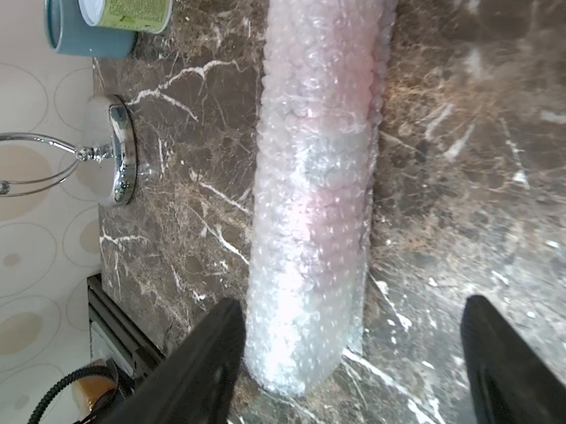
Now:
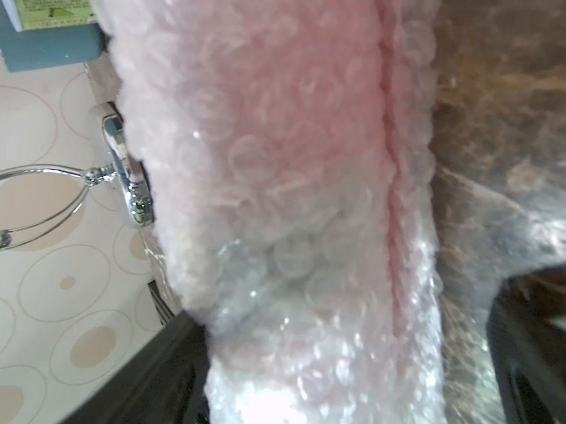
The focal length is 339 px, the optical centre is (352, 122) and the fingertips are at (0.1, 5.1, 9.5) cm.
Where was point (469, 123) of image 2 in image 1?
[386, 107]
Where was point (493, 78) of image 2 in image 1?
[397, 88]
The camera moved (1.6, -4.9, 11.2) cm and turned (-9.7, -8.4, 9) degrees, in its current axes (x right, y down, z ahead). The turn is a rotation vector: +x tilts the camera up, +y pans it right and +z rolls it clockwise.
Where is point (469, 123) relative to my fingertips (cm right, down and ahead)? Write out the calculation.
In image 1: (386, 107)
Lens distortion: small
Without the rotation = (386, 107) rotated by (9.7, 8.4, -9) degrees = (431, 38)
Disparity in y = 38 - 123 = -85 px
Pixels from centre = 38 - 122 = -84 px
Depth = (focal length × move down - pixels from centre × move ahead) / disparity = (339 × (-4.9) - (-84) × 11.2) / (-85) = (-1661.1 - (-940.8)) / (-85) = -720.3 / (-85) = 8.5 cm
Right of the camera = (x - centre x) × depth / focal length = (469 - 352) × 8.5 / 339 = 2.9 cm
Down from the camera = (y - centre y) × depth / focal length = (123 - 122) × 8.5 / 339 = 0.0 cm
Offset = (right, down, depth) - fingertips = (2.9, 0.0, 8.5) - (0.1, 5.1, 9.5) = (2.8, -5.1, -1.0) cm
Between the fingers? no
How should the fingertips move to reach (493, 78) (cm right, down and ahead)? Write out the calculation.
In image 1: (397, 88)
Lens distortion: small, but non-square pixels can throw off triangulation
Estimated depth ≈ 8.0 cm
Right of the camera = (x - centre x) × depth / focal length = (493 - 352) × 8.0 / 339 = 3.3 cm
Down from the camera = (y - centre y) × depth / focal length = (78 - 122) × 8.0 / 339 = -1.0 cm
Offset = (right, down, depth) - fingertips = (3.3, -1.0, 8.0) - (0.1, 5.1, 9.5) = (3.2, -6.1, -1.5) cm
Between the fingers? no
